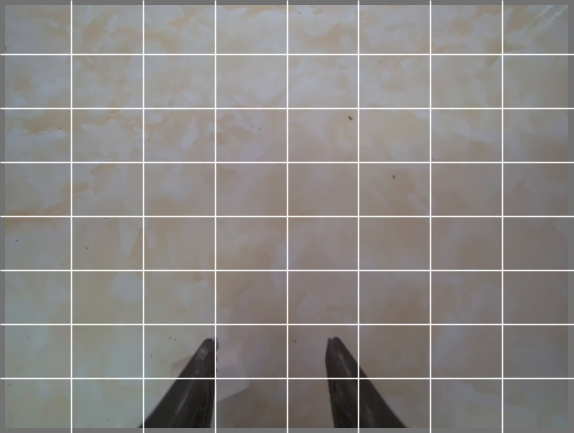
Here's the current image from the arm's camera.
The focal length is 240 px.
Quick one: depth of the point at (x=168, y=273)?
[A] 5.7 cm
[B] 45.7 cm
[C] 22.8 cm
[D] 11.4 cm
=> D
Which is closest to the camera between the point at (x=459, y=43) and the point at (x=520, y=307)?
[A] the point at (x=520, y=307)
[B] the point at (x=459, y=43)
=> A
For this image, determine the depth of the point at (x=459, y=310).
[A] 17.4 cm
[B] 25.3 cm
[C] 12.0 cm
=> C
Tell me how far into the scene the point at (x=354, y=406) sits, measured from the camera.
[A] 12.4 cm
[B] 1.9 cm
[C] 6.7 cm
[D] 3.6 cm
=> C
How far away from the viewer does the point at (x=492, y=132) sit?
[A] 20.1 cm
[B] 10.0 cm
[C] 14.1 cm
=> C
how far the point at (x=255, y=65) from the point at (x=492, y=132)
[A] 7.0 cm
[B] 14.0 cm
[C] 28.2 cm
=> B
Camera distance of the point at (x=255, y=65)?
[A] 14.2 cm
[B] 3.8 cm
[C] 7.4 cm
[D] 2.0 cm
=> A
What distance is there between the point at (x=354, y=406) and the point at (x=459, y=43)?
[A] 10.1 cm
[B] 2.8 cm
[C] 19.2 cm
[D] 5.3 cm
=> C
